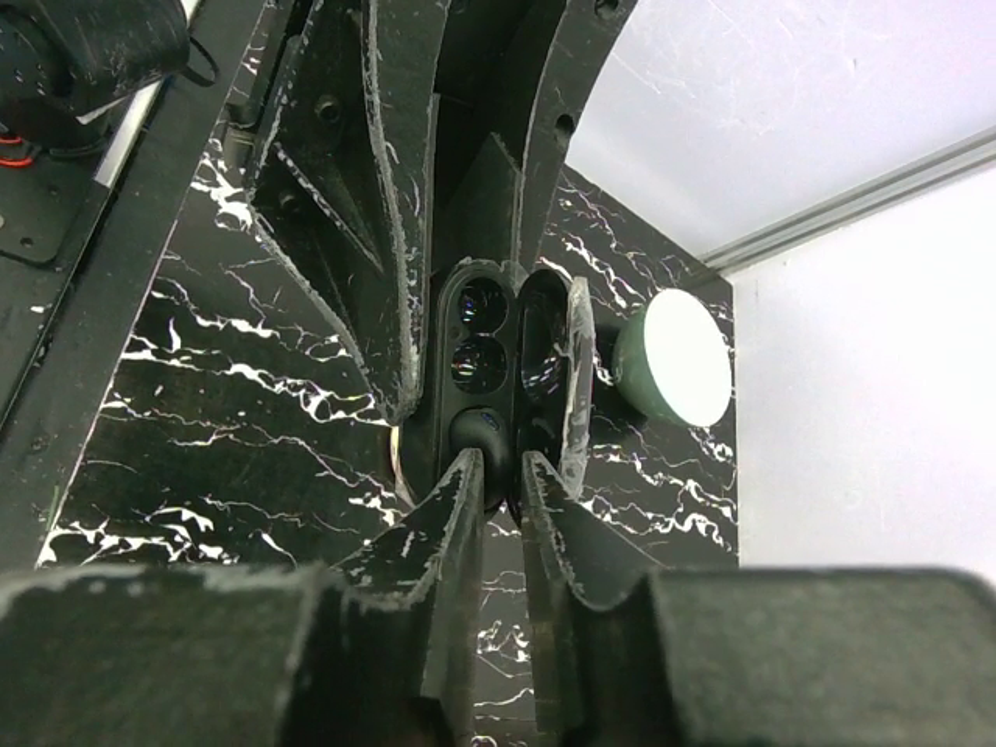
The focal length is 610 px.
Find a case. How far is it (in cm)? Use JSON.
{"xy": [480, 350], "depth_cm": 15.3}
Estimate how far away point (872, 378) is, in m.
0.708
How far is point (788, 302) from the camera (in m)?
0.833
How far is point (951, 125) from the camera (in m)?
0.658
